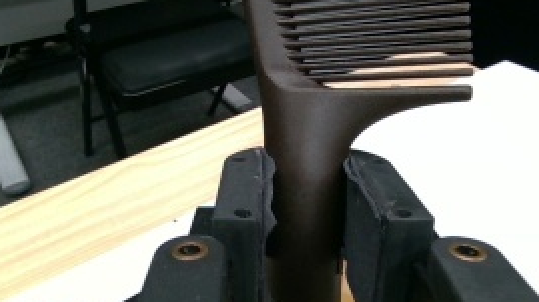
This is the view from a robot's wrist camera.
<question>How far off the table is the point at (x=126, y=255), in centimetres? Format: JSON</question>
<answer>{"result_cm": 1.7}</answer>
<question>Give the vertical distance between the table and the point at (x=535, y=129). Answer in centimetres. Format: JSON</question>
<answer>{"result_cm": 0.0}</answer>
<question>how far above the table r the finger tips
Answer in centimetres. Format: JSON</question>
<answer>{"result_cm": 13.3}</answer>
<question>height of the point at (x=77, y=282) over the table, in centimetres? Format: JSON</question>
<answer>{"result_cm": 1.6}</answer>
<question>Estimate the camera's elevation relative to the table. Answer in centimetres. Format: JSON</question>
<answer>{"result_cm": 20.8}</answer>
